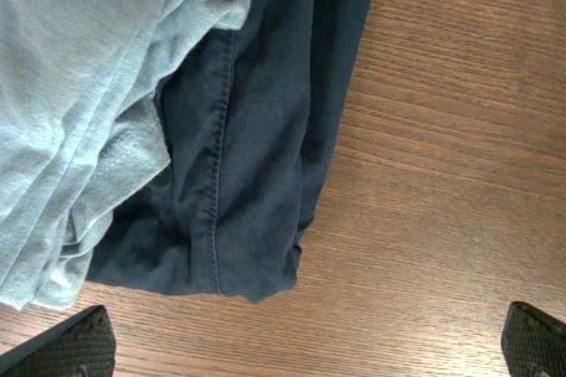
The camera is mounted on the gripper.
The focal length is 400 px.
If the goal is to get the cloth at (52,39) nearer the photo's vertical midline, should I tap its right or left side?
left
If this photo were placed immediately to the right of another photo, would the cloth at (52,39) be closer to the join than to this photo's outer edge?
yes
